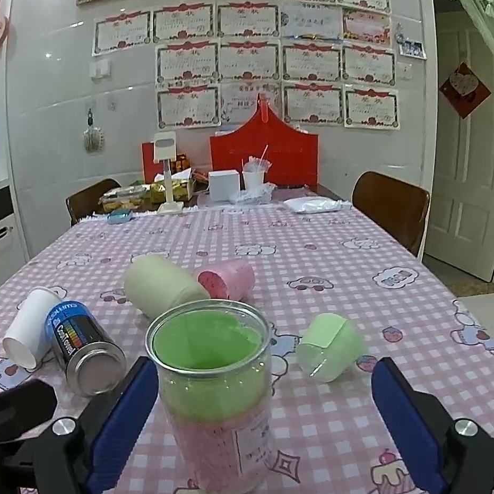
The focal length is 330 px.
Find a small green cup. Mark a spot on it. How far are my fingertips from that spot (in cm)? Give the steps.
Where the fingertips would meet: pixel (265, 366), depth ≈ 12.9 cm
Small green cup: pixel (329, 346), depth ≈ 28.4 cm
Ahead = object depth - fingertip depth = 28.4 - 12.9 = 15.5 cm
Right of the fingertips ≈ 5.8 cm
Down from the fingertips ≈ 2.7 cm
Distance = √(ahead² + right² + down²) = √(15.5² + 5.8² + 2.7²) = 16.8 cm
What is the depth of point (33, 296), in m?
0.338
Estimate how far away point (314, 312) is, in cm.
42.7
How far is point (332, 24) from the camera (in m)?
1.106
